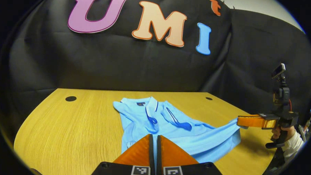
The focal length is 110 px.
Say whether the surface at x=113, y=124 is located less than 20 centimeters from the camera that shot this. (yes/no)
No.

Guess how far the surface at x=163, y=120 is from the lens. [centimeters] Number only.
36.8

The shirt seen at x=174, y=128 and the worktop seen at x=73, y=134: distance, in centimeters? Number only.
30.6

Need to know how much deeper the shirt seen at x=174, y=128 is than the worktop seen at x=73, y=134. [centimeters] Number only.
12.0

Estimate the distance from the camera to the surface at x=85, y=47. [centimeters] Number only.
44.5

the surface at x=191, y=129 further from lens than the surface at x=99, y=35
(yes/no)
No.

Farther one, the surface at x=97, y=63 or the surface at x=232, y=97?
surface at x=232, y=97

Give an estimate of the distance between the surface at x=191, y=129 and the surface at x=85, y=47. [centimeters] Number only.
62.8

